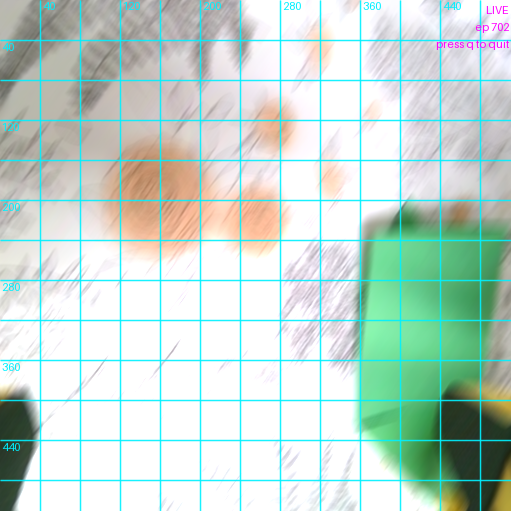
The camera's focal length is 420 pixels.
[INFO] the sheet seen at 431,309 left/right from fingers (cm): right: 10.8
